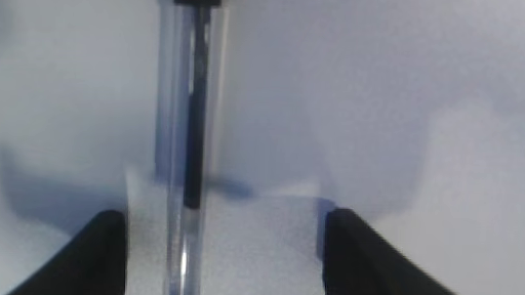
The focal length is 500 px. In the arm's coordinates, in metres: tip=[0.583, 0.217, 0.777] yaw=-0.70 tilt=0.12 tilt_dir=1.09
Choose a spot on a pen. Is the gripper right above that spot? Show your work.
Pen: at (191, 141)
Going straight down, the gripper lands at: (224, 242)
Gap right in the image: about -0.008 m
Gap up in the image: about 0.025 m
Image right, in the arm's axes = (cos(yaw), sin(yaw)) = (cos(-0.70), sin(-0.70)) = (0.765, -0.644)
Image up, in the arm's axes = (-sin(yaw), cos(yaw)) = (0.644, 0.765)
Move = gap right * image right + gap up * image up = -0.008 * (0.765, -0.644) + 0.025 * (0.644, 0.765) = (0.010, 0.024) m
New position = tip + move = (0.583, 0.217) + (0.010, 0.024) = (0.593, 0.241) m
Length of the move = sqrt(0.010^2 + 0.024^2) = 0.026 m
Lined up (within 0.02 m)? 0.026 >= 0.02, so no
